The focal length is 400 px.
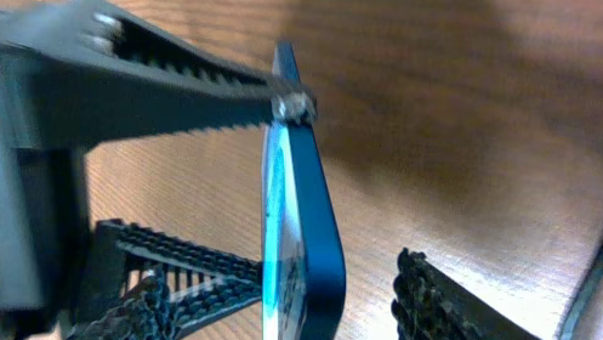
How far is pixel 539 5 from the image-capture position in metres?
0.168

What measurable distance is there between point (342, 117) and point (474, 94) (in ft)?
0.226

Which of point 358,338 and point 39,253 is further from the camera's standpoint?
point 358,338

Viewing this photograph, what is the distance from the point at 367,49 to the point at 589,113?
10.6 centimetres

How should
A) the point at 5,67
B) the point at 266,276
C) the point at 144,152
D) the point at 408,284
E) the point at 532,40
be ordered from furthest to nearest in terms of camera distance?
the point at 144,152 > the point at 532,40 > the point at 266,276 > the point at 408,284 > the point at 5,67

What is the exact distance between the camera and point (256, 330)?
24.7 cm

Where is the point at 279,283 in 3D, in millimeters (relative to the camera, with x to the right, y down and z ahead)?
(-6, 32, 113)

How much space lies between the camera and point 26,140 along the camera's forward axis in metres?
0.070

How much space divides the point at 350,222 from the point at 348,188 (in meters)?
0.018

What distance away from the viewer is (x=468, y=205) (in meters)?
0.178

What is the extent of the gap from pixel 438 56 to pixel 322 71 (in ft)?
0.225

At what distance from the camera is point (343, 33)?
8.99 inches

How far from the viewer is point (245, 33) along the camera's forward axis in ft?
0.929

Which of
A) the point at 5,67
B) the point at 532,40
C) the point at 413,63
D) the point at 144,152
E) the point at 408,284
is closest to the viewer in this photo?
the point at 5,67

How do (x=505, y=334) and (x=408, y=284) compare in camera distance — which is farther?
(x=408, y=284)

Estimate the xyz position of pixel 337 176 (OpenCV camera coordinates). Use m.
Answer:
(0.020, 0.004, 0.221)

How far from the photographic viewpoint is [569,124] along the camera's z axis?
15.8 centimetres

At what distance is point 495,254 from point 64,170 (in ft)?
0.547

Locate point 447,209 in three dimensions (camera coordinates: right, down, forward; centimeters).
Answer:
(6.5, 1.8, 18.3)

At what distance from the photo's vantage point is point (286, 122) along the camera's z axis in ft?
0.358

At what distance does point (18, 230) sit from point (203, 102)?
48 millimetres

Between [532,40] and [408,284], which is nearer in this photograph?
[408,284]

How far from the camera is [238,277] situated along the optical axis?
6.13 inches
